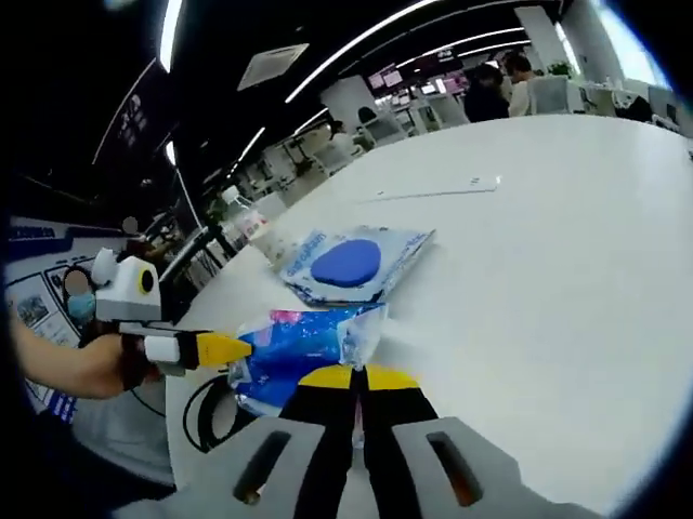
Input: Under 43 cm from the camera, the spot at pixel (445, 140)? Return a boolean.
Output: False
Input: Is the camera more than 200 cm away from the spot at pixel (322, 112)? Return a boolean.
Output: True
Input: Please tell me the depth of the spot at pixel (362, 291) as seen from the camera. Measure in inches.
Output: That's 8.8 in.
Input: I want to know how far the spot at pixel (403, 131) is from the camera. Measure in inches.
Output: 96.3 in or so.
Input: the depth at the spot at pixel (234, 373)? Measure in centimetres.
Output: Around 16.3 cm.
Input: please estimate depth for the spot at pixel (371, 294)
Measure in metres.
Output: Roughly 0.207 m.
